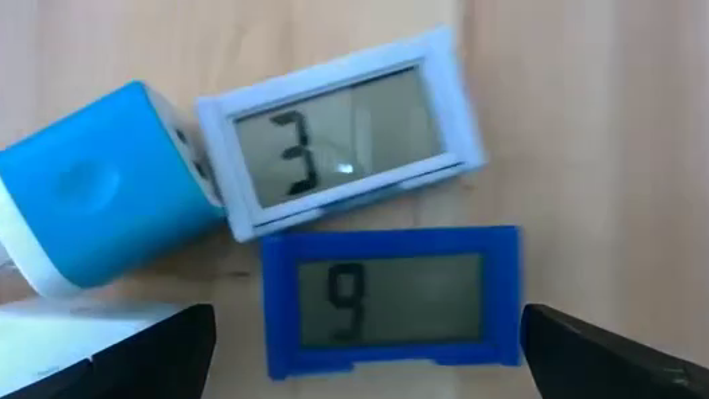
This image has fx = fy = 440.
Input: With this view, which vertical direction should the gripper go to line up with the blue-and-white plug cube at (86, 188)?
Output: up
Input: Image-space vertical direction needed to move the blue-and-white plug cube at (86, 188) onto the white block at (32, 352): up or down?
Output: down
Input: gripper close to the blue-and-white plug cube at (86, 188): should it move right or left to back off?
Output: right
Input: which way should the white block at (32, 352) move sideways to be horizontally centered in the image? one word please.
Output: right
